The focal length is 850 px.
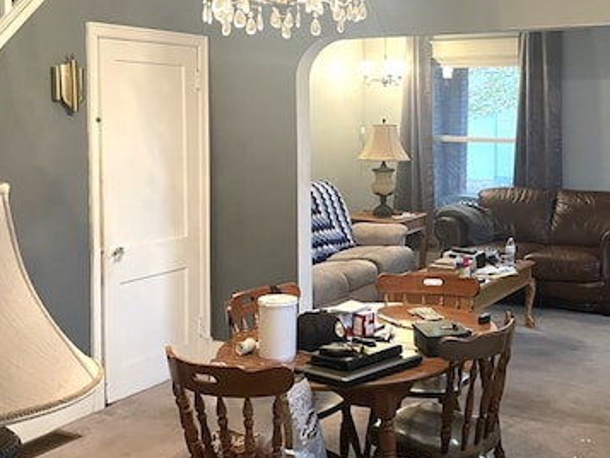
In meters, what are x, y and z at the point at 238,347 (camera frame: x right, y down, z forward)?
(-0.22, 0.41, 2.95)

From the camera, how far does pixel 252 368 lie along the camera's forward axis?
2.45 meters

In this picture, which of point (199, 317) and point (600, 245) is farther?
point (600, 245)

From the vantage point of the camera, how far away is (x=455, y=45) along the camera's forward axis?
7460 mm

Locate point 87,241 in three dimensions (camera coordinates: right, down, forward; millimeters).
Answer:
(-1092, 62, 4442)

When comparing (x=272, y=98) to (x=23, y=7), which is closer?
(x=23, y=7)

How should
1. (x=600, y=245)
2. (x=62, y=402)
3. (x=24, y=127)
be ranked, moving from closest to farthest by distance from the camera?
(x=62, y=402), (x=24, y=127), (x=600, y=245)

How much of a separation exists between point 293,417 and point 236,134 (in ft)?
8.87

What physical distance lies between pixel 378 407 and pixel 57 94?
8.00ft

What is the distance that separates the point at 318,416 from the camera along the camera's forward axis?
2.96 meters

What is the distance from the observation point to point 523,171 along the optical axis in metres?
7.16

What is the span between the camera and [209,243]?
512 centimetres

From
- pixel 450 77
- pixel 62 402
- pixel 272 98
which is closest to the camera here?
pixel 62 402

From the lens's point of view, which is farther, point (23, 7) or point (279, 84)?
point (279, 84)

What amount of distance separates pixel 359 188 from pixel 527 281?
2.65 m

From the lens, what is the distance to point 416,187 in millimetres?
7736

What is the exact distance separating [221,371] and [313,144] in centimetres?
529

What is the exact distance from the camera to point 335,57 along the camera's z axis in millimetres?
7695

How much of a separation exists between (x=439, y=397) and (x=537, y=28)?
1.88m

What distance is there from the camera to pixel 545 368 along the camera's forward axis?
4944 millimetres

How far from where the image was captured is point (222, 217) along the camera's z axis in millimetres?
5101

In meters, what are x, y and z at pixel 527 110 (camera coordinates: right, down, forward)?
(1.88, -1.01, 7.03)

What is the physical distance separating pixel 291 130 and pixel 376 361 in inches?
93.3
